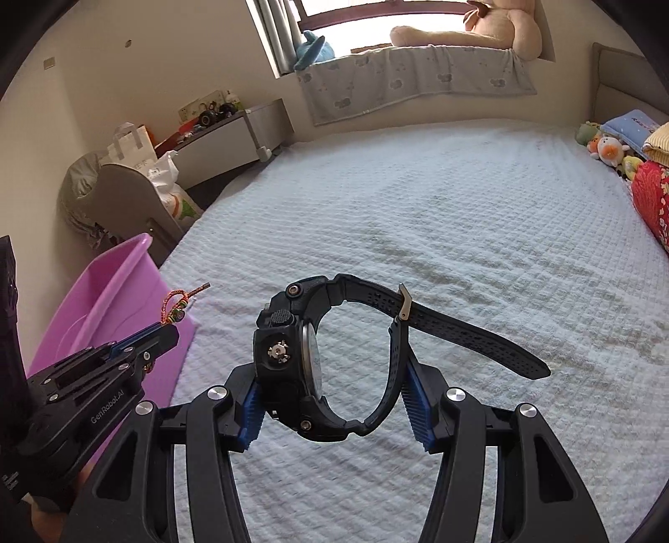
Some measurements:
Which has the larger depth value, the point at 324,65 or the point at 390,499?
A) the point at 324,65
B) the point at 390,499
A
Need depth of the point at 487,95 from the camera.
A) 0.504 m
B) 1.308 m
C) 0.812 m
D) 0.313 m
C
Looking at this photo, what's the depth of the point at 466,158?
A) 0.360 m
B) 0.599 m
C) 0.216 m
B
